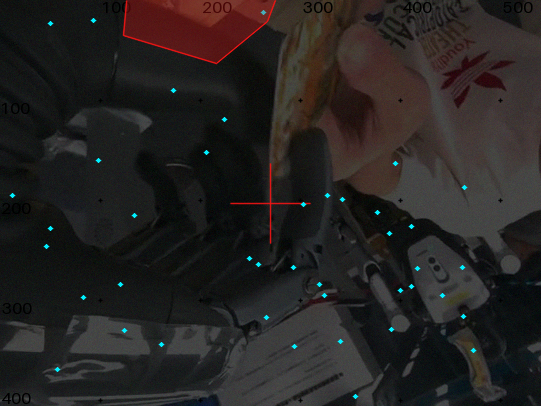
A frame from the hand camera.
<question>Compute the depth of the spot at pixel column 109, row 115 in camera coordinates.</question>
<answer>1.52 m.</answer>
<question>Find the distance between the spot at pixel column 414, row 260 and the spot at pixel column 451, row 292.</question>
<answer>0.22 m.</answer>
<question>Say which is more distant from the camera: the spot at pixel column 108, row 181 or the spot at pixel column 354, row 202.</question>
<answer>The spot at pixel column 354, row 202.</answer>
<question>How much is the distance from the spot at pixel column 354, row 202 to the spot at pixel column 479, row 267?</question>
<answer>0.73 m.</answer>
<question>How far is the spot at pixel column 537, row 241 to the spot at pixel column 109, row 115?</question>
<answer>2.21 m.</answer>
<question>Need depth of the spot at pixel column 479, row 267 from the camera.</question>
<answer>1.74 m.</answer>
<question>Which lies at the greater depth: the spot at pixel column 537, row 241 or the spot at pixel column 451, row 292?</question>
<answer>The spot at pixel column 537, row 241.</answer>
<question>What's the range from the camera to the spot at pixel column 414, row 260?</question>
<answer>1.73 m.</answer>
